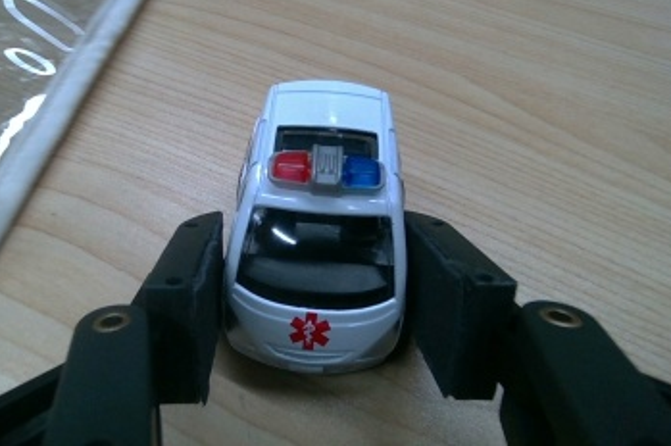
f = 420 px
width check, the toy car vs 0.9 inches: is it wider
Yes
